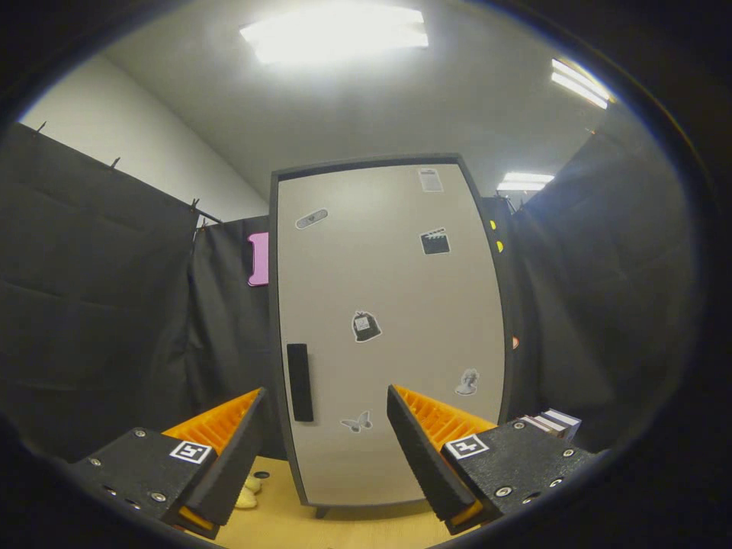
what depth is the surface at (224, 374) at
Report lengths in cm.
96.9 centimetres

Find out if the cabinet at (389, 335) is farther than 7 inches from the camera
Yes

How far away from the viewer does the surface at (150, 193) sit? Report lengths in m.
0.879 metres

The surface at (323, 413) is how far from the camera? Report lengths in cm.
30.7 centimetres

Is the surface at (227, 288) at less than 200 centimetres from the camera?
Yes

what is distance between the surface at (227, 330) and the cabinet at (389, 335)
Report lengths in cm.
104.3 centimetres

